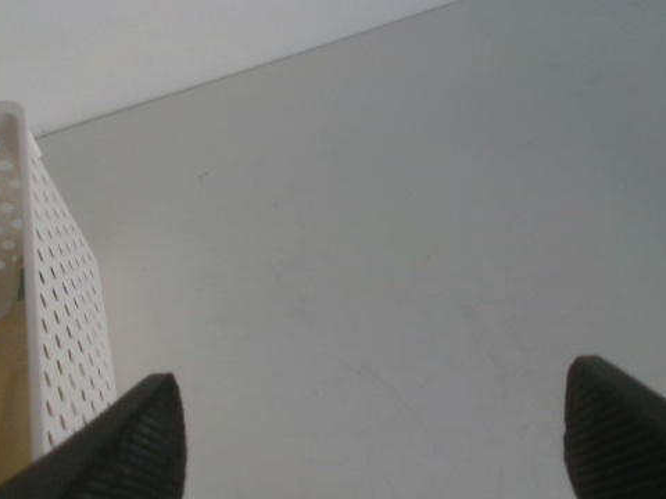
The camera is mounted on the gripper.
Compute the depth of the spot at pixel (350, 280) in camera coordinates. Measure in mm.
461 millimeters
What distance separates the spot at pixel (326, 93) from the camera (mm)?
591 millimeters
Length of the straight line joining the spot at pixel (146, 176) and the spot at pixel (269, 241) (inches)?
5.5 inches
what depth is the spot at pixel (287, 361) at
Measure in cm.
42.8 centimeters
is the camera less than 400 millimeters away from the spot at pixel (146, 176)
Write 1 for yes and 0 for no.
0
